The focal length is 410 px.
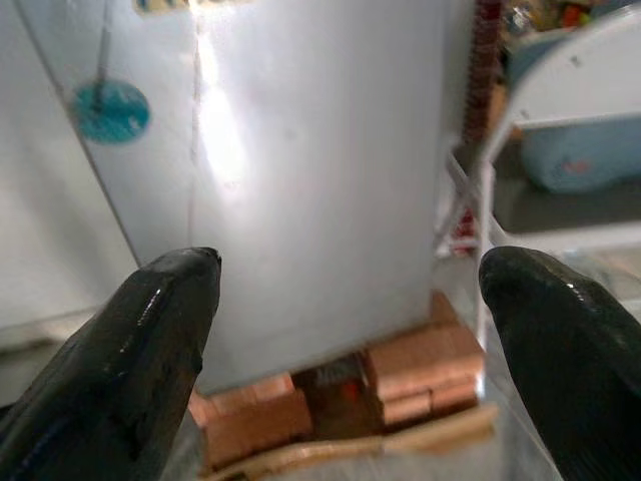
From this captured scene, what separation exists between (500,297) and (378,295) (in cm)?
63.6

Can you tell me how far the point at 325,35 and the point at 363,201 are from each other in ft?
0.769

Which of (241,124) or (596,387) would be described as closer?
(596,387)

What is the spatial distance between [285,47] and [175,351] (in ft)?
1.476

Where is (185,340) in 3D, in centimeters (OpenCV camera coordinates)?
(-2.5, 1.9, 7.5)

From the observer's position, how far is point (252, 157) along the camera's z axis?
509mm

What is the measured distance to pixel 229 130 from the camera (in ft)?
1.582

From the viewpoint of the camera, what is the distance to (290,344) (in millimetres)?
709

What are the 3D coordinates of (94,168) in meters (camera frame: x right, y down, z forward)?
(-0.257, -0.077, 0.460)

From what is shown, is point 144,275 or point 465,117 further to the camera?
point 465,117

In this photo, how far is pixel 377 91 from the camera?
20.51 inches

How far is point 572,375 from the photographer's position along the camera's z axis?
0.224ft

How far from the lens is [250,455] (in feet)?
2.601

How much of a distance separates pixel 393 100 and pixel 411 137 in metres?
0.065

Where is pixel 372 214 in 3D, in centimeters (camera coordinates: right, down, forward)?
(7.8, -3.2, 62.1)

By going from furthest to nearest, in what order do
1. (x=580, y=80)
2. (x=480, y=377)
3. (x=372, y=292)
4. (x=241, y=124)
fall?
(x=480, y=377) > (x=372, y=292) > (x=580, y=80) > (x=241, y=124)

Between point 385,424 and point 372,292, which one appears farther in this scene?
point 385,424

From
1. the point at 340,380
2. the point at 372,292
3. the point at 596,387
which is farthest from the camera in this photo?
the point at 340,380

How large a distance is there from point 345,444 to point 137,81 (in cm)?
70.3

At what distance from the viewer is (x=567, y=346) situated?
69 mm

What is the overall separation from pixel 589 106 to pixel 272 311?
56.9cm

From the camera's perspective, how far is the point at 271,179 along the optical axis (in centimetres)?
53.3

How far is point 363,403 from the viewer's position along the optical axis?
885 mm
